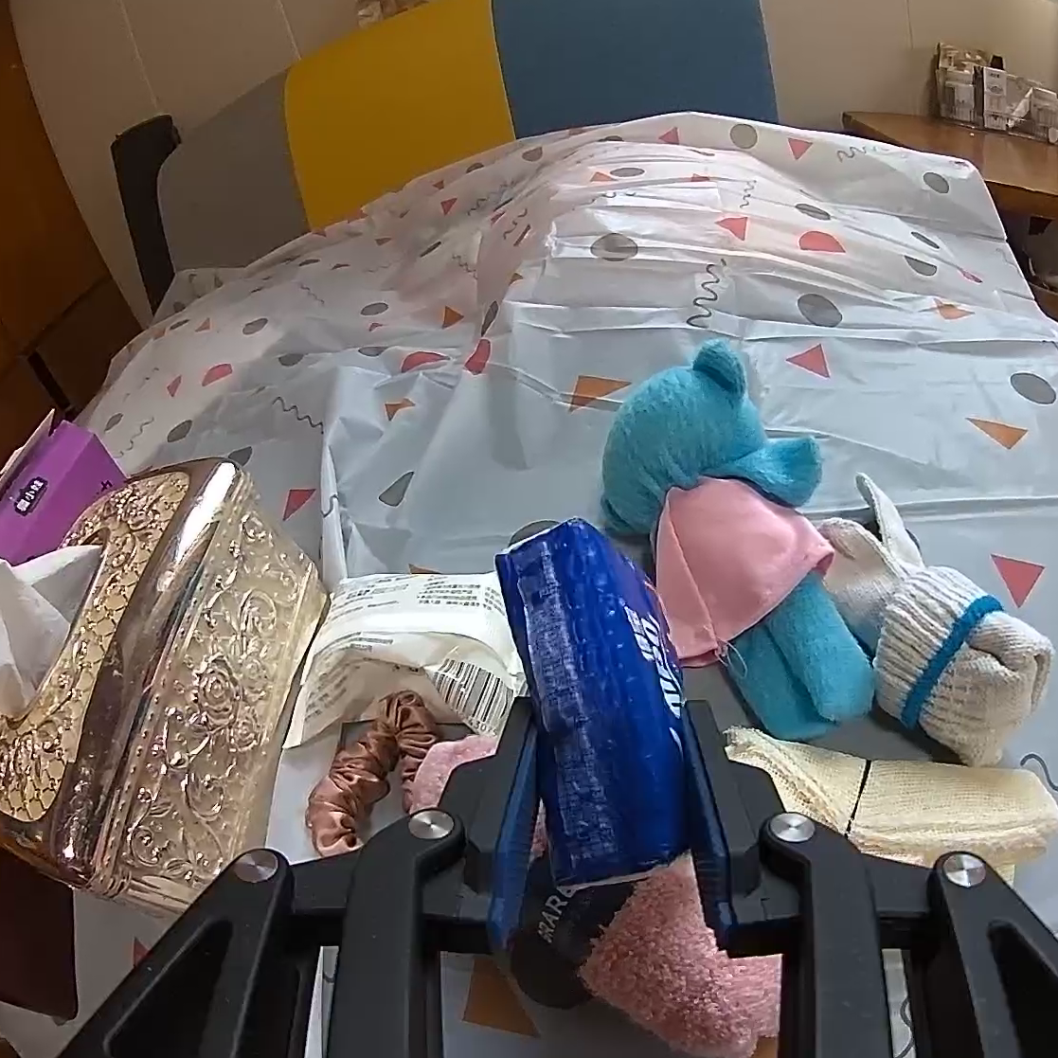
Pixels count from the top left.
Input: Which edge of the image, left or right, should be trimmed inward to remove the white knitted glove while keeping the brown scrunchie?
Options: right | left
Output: right
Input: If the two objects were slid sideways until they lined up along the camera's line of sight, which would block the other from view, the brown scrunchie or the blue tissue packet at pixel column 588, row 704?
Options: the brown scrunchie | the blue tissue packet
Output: the blue tissue packet
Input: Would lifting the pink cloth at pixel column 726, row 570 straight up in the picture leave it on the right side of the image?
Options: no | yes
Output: yes
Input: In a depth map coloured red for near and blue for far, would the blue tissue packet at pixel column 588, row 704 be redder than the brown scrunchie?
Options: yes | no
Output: yes
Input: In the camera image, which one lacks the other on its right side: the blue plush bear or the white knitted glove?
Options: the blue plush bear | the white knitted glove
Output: the white knitted glove
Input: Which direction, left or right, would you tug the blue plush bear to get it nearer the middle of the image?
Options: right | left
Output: left
